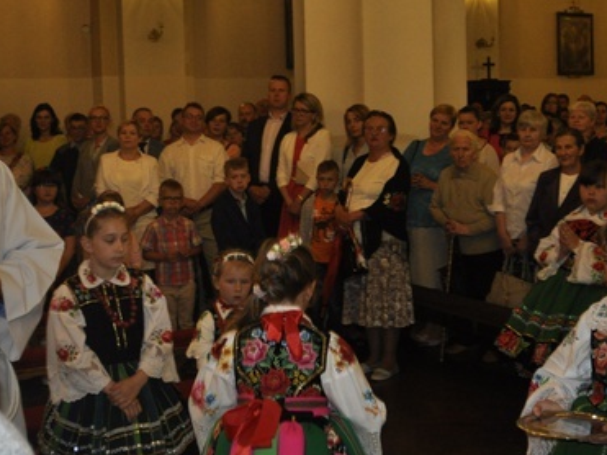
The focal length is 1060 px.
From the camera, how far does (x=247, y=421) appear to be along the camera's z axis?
3.76 meters

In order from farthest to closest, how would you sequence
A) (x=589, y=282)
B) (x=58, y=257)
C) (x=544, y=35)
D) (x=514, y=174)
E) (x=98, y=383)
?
1. (x=544, y=35)
2. (x=514, y=174)
3. (x=589, y=282)
4. (x=98, y=383)
5. (x=58, y=257)

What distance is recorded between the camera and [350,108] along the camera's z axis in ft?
26.7

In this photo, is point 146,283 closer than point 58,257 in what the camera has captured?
No

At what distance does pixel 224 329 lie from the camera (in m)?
4.17

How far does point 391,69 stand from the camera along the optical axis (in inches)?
335

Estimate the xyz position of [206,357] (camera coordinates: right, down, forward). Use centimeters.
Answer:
(-38, 51, 416)

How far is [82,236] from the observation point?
4.85 meters

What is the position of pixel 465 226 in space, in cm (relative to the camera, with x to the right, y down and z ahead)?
(117, -1, 771)

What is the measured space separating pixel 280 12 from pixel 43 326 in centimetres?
865

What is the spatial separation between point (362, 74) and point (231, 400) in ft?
16.5

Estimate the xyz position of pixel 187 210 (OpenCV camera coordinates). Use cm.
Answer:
(-97, -14, 890)

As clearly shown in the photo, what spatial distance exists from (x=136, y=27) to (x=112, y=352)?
9.41 m

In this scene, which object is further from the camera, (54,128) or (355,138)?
(54,128)

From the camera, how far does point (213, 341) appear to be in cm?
452

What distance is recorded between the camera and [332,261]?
765 centimetres

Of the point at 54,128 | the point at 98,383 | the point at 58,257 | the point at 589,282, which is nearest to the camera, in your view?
the point at 58,257

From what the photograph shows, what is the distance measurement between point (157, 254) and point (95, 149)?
8.63ft

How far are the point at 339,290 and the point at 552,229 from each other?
5.61ft

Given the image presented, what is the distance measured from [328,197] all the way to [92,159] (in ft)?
11.5

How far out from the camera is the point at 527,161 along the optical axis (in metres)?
7.61

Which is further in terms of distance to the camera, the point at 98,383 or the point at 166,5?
the point at 166,5

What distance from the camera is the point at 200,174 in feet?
30.9
